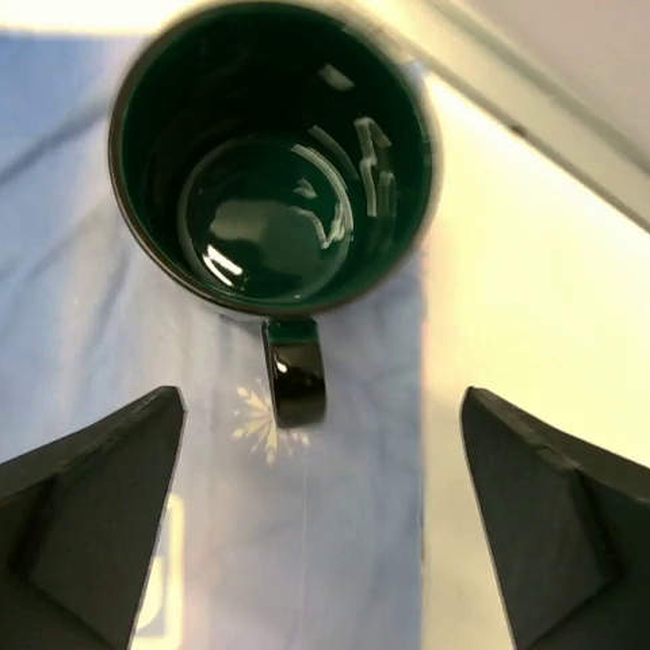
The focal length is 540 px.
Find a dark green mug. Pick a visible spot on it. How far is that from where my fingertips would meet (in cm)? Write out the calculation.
Where the fingertips would meet: at (319, 397), depth ≈ 14.9 cm
Dark green mug: at (274, 175), depth ≈ 21.3 cm
Forward = object depth − fingertip depth = 21.3 − 14.9 = 6.4 cm
Right of the fingertips ≈ -1.8 cm
Down from the fingertips ≈ -8.0 cm
Total distance = √(forward² + right² + down²) = √(6.4² + (-1.8)² + (-8.0)²) = 10.4 cm
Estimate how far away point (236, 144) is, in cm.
20.4
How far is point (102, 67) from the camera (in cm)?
21.3
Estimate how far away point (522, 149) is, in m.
0.25
